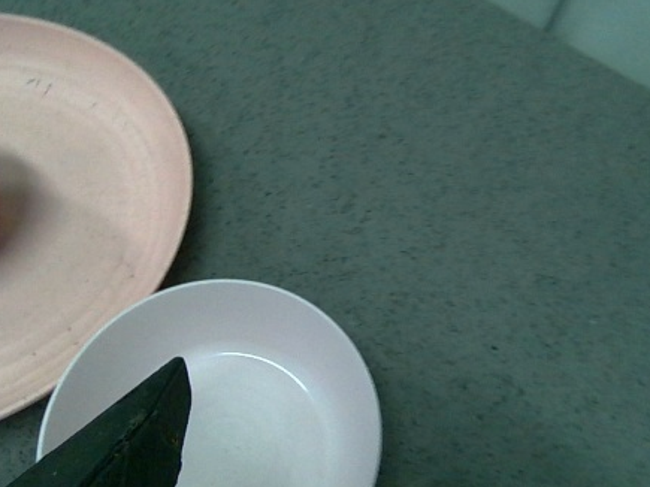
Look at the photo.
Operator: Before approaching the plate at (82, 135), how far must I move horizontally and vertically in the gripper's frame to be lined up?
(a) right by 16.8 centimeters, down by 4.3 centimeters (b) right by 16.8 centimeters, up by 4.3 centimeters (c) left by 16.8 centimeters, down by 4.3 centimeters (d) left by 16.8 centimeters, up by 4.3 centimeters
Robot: c
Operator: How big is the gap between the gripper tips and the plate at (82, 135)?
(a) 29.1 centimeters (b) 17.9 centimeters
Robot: a
